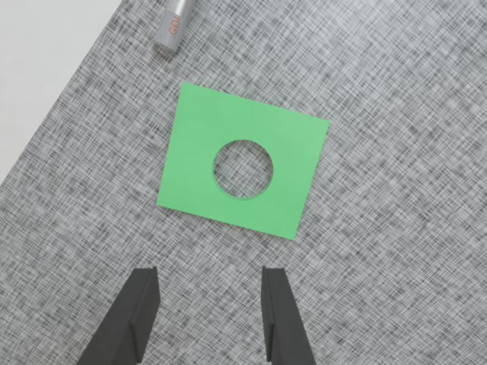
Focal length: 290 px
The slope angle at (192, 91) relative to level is 0°.
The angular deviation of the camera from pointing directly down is 10°.
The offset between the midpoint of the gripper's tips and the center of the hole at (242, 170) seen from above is 2.9cm.
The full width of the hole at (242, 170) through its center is 5.2cm.
